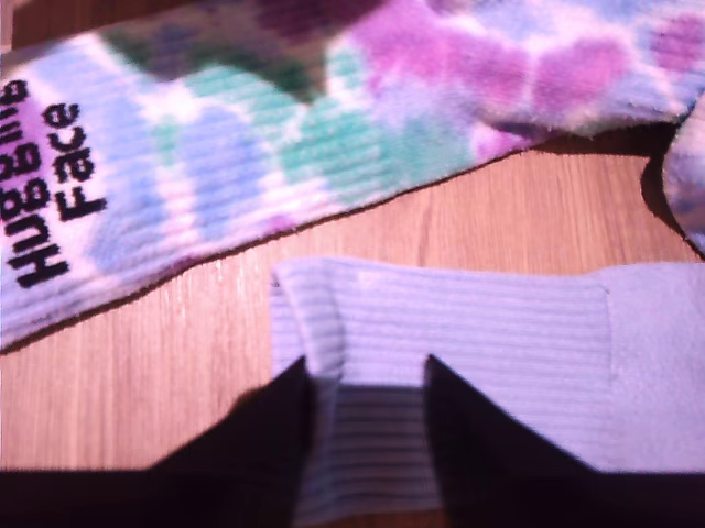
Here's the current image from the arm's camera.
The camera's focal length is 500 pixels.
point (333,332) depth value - 5.0 inches
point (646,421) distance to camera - 5.9 inches
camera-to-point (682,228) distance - 6.3 inches
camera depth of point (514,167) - 6.2 inches
